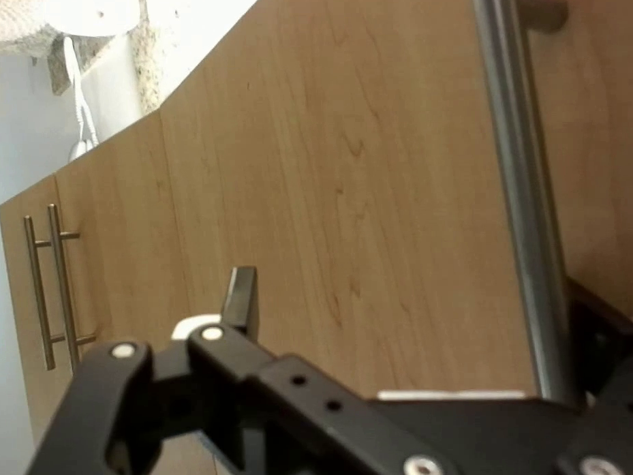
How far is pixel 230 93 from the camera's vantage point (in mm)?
375

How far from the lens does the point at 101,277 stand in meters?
0.571

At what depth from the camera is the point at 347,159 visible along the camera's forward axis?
0.301 meters

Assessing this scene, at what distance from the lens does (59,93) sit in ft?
4.493

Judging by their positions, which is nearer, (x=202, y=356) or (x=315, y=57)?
(x=202, y=356)

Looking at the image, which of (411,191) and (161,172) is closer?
(411,191)

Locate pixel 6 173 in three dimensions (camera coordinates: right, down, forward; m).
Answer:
(-1.145, -0.237, 1.815)

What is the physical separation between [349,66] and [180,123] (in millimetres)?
191

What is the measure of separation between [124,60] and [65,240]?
2.059 ft

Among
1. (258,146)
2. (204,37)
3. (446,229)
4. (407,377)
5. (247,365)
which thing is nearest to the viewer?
(247,365)

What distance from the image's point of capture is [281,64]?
0.333 meters

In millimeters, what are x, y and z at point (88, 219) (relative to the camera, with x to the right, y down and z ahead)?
(-270, -21, 583)

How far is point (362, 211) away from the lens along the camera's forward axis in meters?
0.298

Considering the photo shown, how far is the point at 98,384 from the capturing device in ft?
0.313

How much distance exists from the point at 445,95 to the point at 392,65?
40mm

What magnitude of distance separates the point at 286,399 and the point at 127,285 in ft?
1.591

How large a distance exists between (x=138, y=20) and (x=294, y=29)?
740 millimetres

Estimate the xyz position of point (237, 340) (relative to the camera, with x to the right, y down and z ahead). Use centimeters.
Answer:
(-1.8, 2.3, 11.2)

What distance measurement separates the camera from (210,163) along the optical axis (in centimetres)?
40.1

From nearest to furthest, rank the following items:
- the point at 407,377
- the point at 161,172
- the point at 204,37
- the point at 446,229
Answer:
the point at 446,229, the point at 407,377, the point at 161,172, the point at 204,37

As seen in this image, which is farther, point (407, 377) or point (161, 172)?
point (161, 172)

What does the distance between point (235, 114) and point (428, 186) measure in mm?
175

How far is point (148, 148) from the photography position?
1.546ft
